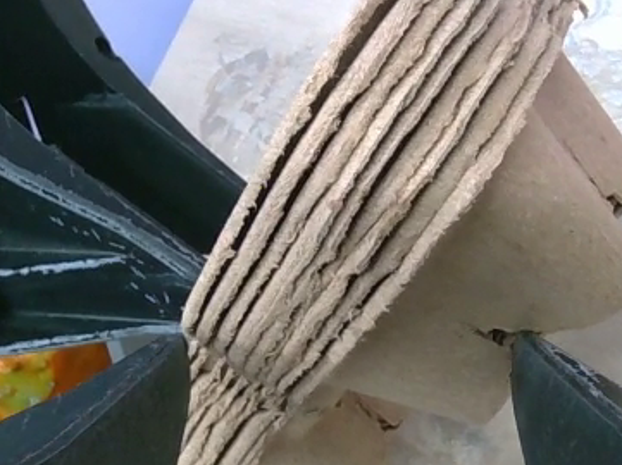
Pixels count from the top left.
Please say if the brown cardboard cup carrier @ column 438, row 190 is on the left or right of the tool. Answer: right
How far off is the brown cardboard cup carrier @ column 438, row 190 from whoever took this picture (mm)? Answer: 113 millimeters
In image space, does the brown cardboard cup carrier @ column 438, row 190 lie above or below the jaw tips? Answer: above
